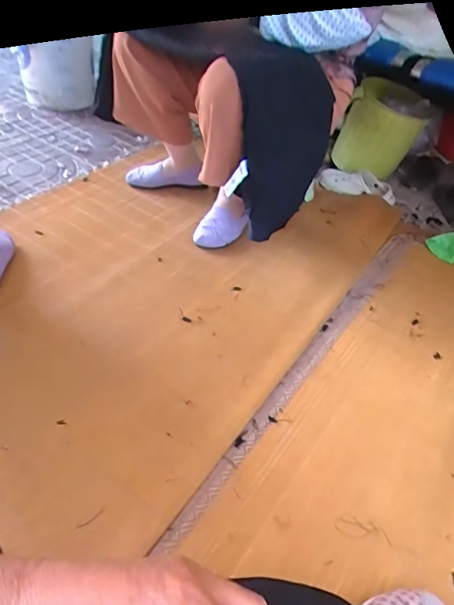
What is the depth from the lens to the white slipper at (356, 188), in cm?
140.9
